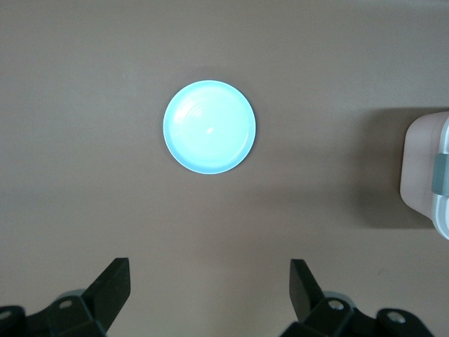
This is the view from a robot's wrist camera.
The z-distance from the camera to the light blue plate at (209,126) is 553 mm.
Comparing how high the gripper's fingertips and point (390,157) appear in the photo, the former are lower.
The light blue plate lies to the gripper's left.
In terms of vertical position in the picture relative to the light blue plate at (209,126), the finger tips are further down.
